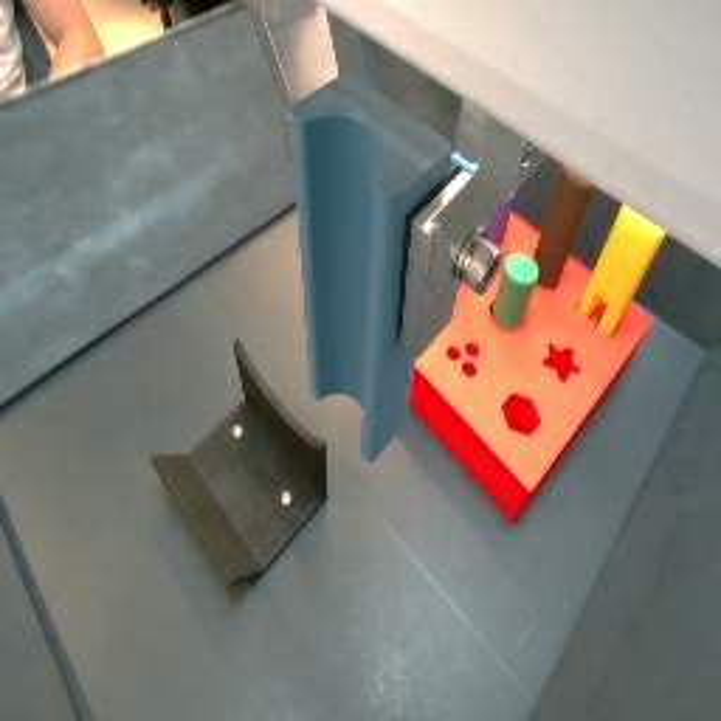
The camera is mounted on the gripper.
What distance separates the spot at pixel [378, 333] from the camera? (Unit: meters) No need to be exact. 0.13 meters.
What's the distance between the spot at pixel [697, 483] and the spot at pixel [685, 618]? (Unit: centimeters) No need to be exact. 12 centimeters.
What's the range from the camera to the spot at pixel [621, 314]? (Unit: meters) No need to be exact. 0.43 meters.
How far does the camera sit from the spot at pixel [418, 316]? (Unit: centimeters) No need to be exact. 13 centimeters.
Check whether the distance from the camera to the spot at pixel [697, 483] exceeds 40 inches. No.
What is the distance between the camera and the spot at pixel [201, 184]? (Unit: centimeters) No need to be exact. 56 centimeters.
